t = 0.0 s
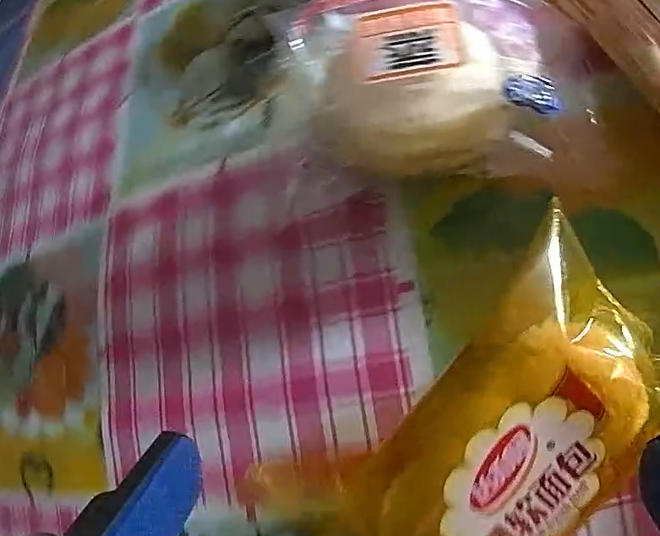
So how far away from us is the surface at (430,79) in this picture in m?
approx. 0.131 meters
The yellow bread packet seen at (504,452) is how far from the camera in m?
approx. 0.097 meters
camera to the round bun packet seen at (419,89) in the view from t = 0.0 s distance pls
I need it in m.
approx. 0.132 meters
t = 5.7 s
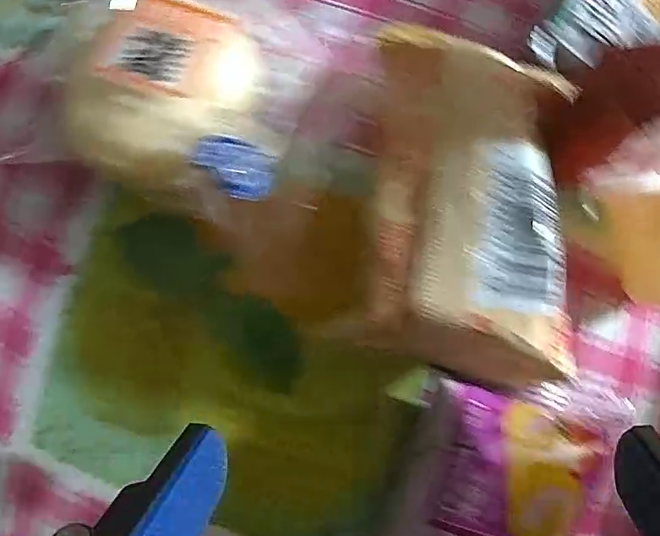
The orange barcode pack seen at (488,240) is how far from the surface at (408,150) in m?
approx. 0.029 meters
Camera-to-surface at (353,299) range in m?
approx. 0.150 meters
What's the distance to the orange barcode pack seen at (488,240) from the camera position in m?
approx. 0.115 meters
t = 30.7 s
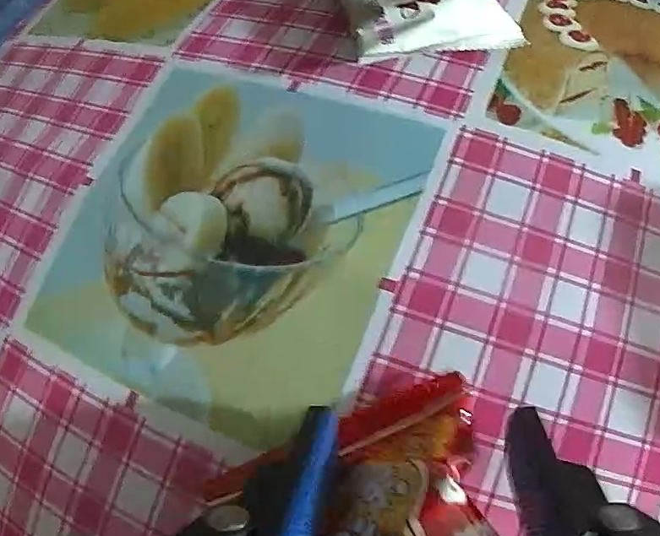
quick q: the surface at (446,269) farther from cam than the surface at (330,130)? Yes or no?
no
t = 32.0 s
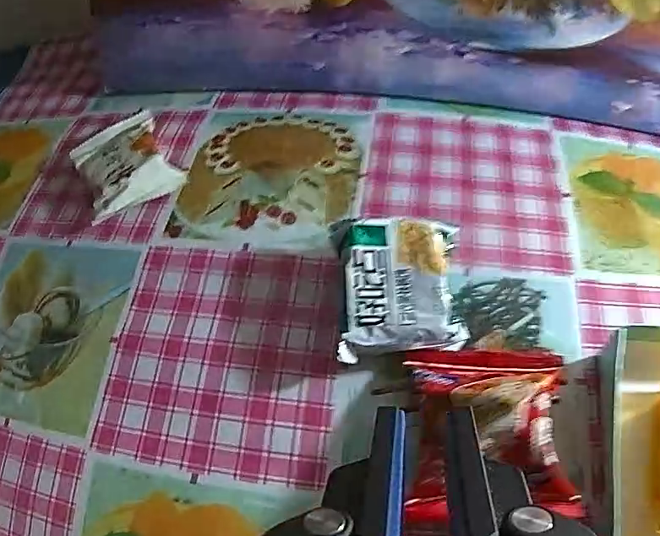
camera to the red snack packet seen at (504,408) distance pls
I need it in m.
approx. 0.187 meters
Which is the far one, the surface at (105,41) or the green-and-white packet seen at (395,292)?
the surface at (105,41)
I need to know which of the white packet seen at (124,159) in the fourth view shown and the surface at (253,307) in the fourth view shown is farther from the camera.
the white packet seen at (124,159) in the fourth view shown
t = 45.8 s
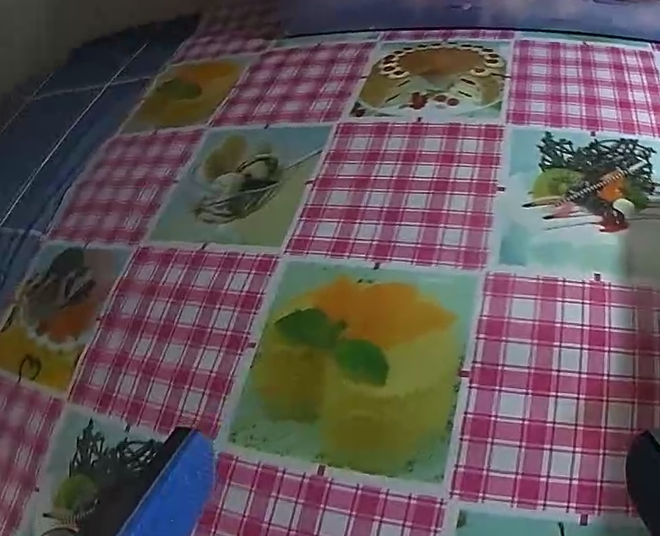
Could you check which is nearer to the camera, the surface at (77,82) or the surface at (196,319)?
the surface at (196,319)
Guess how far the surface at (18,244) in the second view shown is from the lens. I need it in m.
approx. 0.150 meters
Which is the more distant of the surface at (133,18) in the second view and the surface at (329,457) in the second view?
the surface at (329,457) in the second view
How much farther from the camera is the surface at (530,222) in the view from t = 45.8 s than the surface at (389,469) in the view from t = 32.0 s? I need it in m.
0.195 meters
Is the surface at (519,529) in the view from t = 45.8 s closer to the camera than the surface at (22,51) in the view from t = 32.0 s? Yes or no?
yes
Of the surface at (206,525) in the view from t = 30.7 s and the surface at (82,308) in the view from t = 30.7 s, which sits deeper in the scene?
the surface at (82,308) in the view from t = 30.7 s
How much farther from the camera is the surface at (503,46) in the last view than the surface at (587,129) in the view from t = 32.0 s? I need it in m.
0.067 meters
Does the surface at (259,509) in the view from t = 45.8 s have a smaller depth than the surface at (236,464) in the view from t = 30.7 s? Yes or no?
no
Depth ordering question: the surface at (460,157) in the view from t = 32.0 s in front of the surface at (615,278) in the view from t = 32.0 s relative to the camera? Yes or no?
no
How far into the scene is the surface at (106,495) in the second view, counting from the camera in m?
approx. 0.136 meters
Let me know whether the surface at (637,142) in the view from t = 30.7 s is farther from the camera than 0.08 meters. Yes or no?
yes
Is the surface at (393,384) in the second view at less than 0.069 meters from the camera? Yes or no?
no
